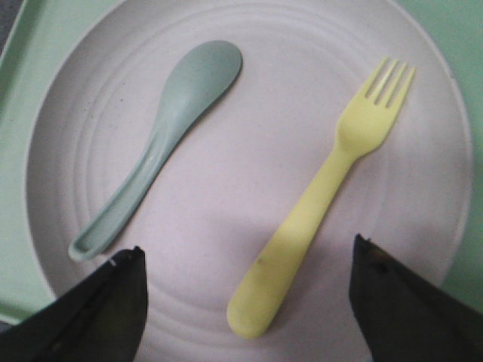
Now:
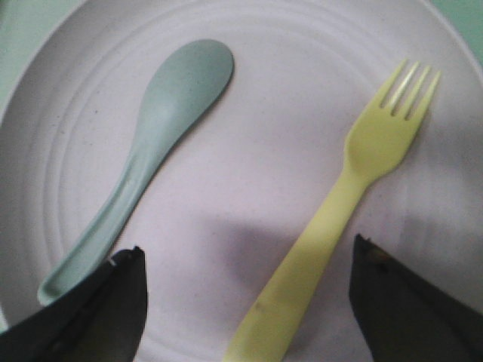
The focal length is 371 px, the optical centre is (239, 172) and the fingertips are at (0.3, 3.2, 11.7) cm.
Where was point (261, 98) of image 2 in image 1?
[265, 89]
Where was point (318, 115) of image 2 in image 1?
[313, 103]
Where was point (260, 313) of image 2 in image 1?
[262, 266]
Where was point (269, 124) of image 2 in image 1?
[271, 111]
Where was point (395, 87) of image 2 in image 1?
[377, 81]
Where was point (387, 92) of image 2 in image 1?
[371, 84]
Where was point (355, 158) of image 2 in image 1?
[343, 139]
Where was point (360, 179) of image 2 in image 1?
[348, 156]
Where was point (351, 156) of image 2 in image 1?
[340, 137]
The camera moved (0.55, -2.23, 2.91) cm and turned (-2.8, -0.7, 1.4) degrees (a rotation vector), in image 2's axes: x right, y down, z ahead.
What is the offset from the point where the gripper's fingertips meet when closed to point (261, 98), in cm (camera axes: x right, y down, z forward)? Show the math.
Same point in image 1: (265, 89)
Lens distortion: small
Corrected for the turn = (265, 89) rotated by (2.8, 0.7, -1.4) degrees = (268, 69)
Parallax in y = 69 - 98 = -29 px
Pixels from centre = 69 - 172 = -103 px
Depth = (focal length × move down - pixels from centre × move ahead) / parallax = (371 × (-2.23) - (-103) × 2.91) / (-29) = (-827.33 - (-299.73)) / (-29) = -527.6 / (-29) = 18.2 cm
Right of the camera = (x - centre x) × depth / focal length = (261 - 239) × 18.2 / 371 = 1.1 cm
Down from the camera = (y - centre y) × depth / focal length = (98 - 172) × 18.2 / 371 = -3.6 cm
From the fingertips = (right, down, depth) - fingertips = (1.1, -3.6, 18.2) - (0.3, 3.2, 11.7) = (0.8, -6.8, 6.5) cm
If I closed now, would that point be between the fingertips? no
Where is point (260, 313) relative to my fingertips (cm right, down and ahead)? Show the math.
Same point in image 1: (262, 266)
Lens distortion: small
Corrected for the turn = (262, 266) rotated by (2.8, 0.7, -1.4) degrees = (268, 246)
Parallax in y = 246 - 313 = -67 px
Pixels from centre = 246 - 172 = 74 px
Depth = (focal length × move down - pixels from centre × move ahead) / parallax = (371 × (-2.23) - 74 × 2.91) / (-67) = (-827.33 - 215.34) / (-67) = -1042.67 / (-67) = 15.6 cm
Right of the camera = (x - centre x) × depth / focal length = (260 - 239) × 15.6 / 371 = 0.9 cm
Down from the camera = (y - centre y) × depth / focal length = (313 - 172) × 15.6 / 371 = 5.9 cm
From the fingertips = (right, down, depth) - fingertips = (0.9, 5.9, 15.6) - (0.3, 3.2, 11.7) = (0.6, 2.7, 3.9) cm
If I closed now, would that point be between the fingertips? no
